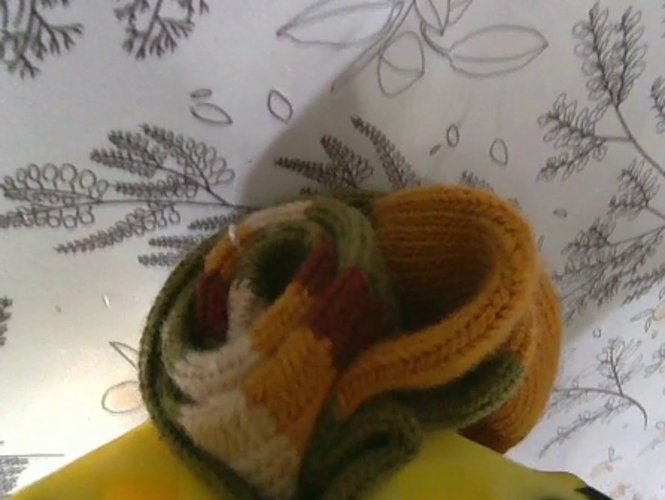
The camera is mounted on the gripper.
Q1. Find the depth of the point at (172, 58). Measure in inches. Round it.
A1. approximately 3 inches

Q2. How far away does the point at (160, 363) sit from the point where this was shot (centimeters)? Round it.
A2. approximately 8 centimeters

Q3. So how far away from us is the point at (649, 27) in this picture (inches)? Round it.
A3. approximately 4 inches

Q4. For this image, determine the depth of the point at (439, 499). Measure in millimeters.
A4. approximately 73 millimeters

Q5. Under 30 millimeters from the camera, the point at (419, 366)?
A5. no

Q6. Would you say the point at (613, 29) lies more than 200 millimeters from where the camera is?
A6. no

